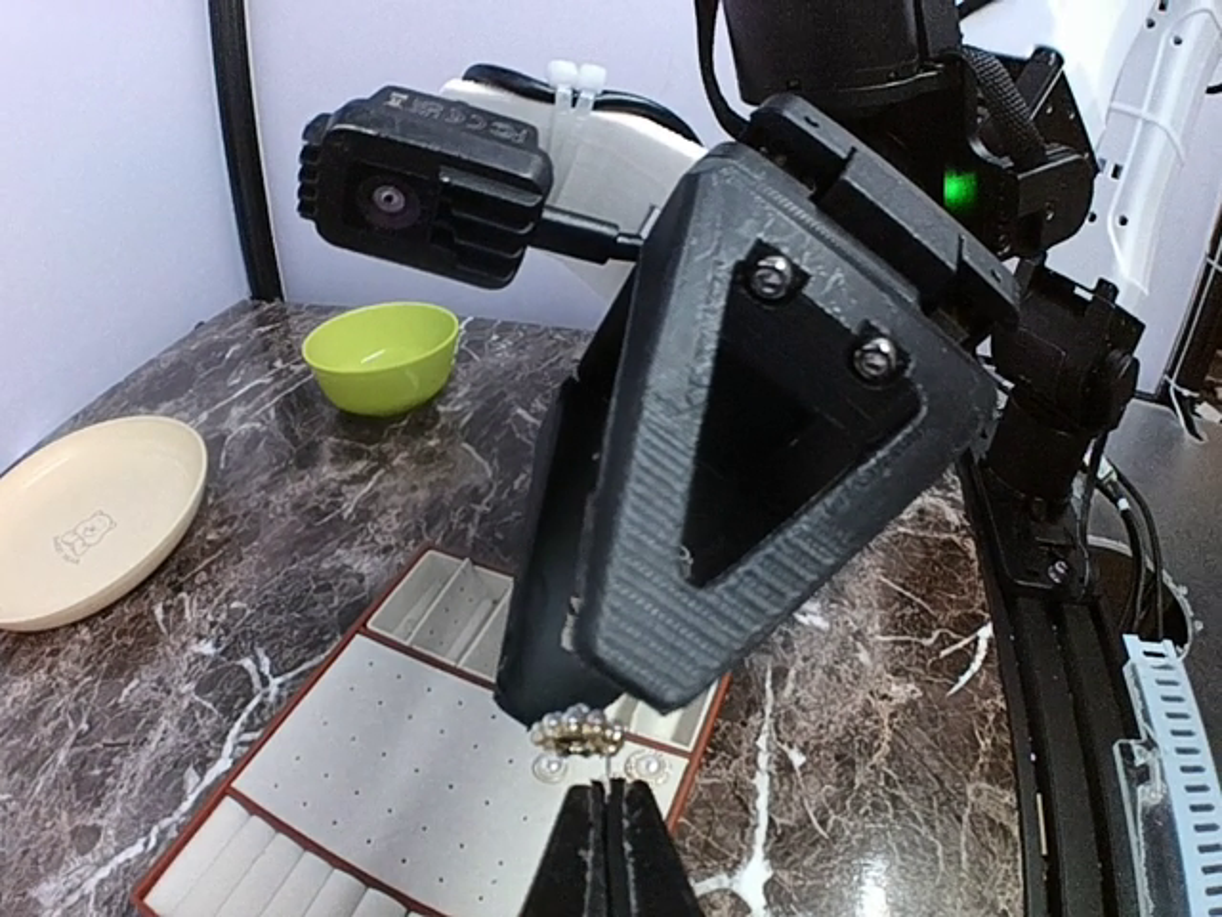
### Want the cream plate at (104, 501) farther from the image centre? Push it from which side, right or left?
Right.

### Which border of the frame, left or right, lies nearest the cream plate at (104, 501)?
Left.

### If the green bowl at (388, 371) gets towed away from the middle of the image, which side goes first, left or right?
Left.

### Would turning the camera left reduce the error in centring the green bowl at (388, 371)?
Yes.

